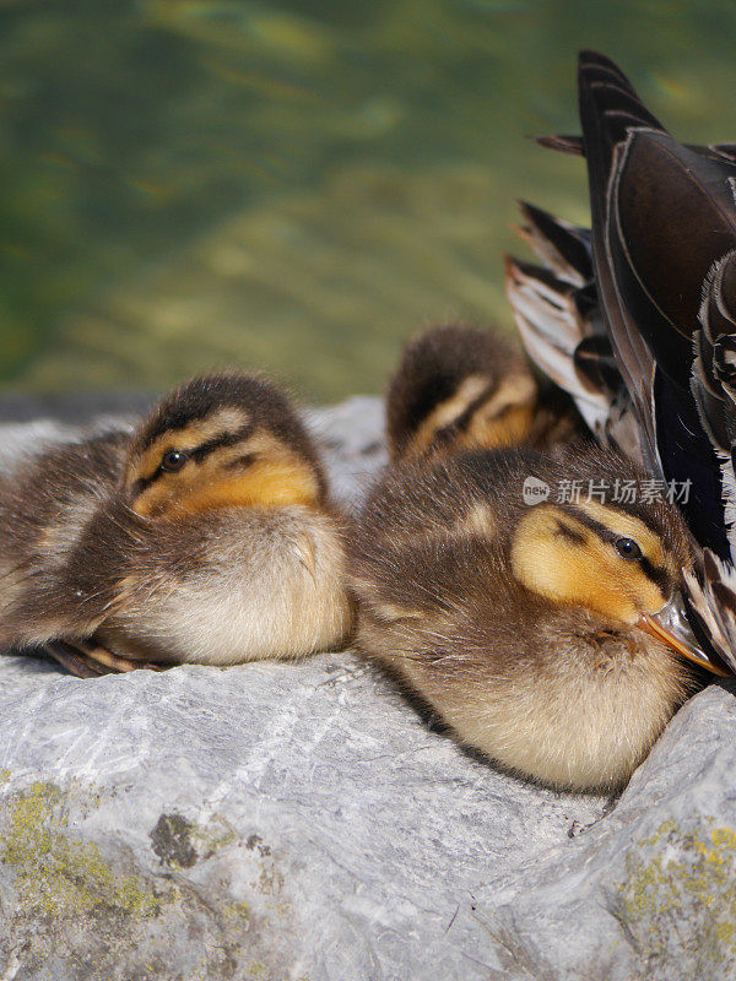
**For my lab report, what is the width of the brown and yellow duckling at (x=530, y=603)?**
roughly 7.3 centimetres

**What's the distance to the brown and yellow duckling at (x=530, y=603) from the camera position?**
roughly 40.6 centimetres

